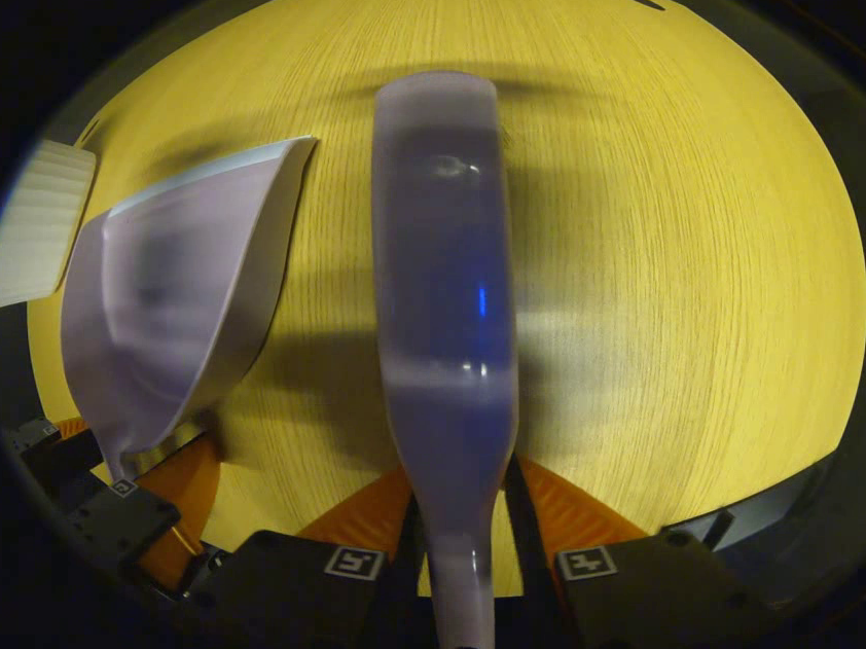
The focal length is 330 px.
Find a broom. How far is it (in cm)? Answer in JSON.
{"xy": [443, 269], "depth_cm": 8.2}
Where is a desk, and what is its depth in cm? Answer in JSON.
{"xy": [680, 269], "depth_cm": 12.4}
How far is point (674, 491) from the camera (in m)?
0.141
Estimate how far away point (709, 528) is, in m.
0.139
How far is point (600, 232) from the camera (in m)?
0.124
